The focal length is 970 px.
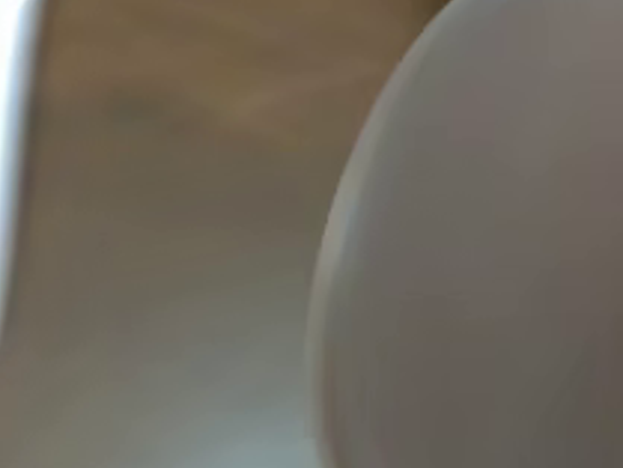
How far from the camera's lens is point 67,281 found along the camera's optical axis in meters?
0.29

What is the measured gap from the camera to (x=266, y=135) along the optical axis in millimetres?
279

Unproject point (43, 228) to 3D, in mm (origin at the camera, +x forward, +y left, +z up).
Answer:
(287, 72, 1)

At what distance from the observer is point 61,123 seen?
0.938ft

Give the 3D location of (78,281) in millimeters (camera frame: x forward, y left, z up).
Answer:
(286, 62, -14)

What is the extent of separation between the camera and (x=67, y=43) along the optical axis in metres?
0.28

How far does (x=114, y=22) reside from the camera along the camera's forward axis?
284 millimetres

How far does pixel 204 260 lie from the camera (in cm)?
28.2

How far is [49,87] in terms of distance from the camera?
0.29m

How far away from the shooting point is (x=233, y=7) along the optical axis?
0.28m

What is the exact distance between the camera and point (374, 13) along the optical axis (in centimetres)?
27.5
